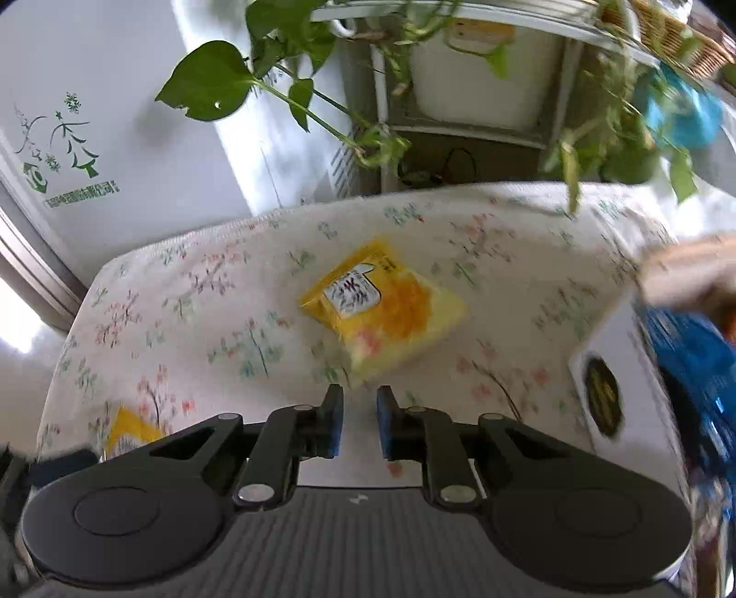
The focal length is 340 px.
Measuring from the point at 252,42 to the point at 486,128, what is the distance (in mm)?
353

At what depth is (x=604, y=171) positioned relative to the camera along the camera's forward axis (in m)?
0.207

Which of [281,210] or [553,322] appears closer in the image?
[553,322]

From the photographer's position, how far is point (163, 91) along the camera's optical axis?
0.141 meters

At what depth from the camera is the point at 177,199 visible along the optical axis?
10.54 inches

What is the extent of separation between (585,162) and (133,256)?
394 millimetres

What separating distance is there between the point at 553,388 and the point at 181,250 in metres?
0.300

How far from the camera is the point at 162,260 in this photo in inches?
10.50

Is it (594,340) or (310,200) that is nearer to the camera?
(594,340)

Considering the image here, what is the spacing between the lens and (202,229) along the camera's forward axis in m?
0.283

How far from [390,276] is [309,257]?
7.1 centimetres

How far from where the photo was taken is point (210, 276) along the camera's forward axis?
243mm

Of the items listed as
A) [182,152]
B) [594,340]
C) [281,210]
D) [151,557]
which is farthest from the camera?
[281,210]

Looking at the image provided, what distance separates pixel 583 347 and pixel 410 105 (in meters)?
0.444

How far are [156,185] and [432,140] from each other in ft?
1.761

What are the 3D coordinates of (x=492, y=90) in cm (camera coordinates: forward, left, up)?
(36.6, -18.3, 30.4)

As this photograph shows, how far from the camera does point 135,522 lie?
4.1 cm

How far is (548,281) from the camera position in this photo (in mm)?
201

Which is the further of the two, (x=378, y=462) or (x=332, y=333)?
(x=332, y=333)

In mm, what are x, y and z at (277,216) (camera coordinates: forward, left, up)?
(274, 67, 82)

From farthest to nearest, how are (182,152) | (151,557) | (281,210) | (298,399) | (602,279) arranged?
1. (281,210)
2. (182,152)
3. (602,279)
4. (298,399)
5. (151,557)

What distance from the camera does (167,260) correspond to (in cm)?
26.6

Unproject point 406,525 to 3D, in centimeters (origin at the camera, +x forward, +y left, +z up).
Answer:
(4.9, -0.8, -3.5)
